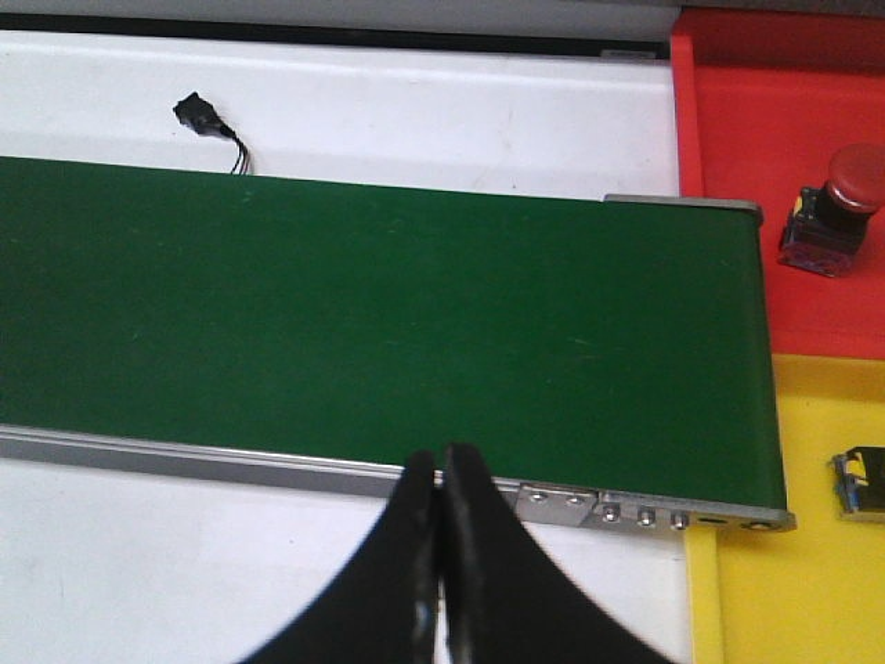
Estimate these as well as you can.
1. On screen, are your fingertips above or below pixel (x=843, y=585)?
The fingertips appear above pixel (x=843, y=585) in the photo.
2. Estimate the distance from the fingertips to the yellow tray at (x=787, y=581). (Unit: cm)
Close to 28.5 cm.
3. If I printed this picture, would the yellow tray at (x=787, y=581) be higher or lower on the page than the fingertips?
The yellow tray at (x=787, y=581) is lower in the picture.
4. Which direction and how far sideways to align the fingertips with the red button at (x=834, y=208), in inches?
Estimate: 7.9 in to the right.
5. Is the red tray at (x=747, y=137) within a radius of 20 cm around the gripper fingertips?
No
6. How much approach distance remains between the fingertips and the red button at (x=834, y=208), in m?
Something like 0.258 m.
